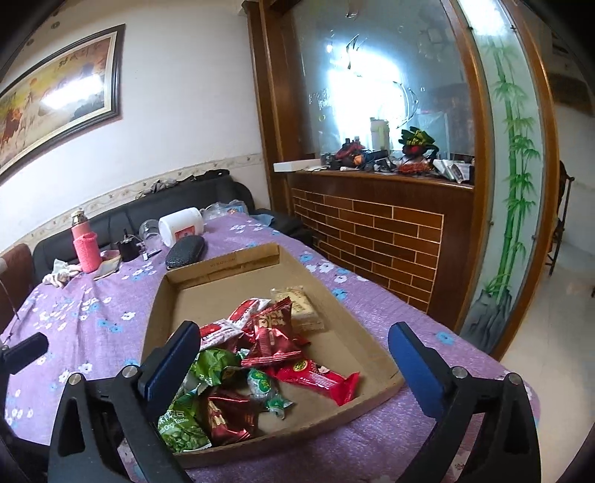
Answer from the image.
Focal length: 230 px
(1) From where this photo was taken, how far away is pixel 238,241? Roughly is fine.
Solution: about 505 mm
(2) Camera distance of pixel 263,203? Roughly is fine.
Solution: about 1953 mm
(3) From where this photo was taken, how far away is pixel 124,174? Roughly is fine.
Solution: about 1302 mm
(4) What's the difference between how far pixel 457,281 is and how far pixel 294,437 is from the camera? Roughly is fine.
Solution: about 564 mm
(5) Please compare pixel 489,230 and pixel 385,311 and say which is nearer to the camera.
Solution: pixel 385,311
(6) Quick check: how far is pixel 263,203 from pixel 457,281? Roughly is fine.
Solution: about 1636 mm
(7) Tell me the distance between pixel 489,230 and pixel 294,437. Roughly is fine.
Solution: about 874 mm
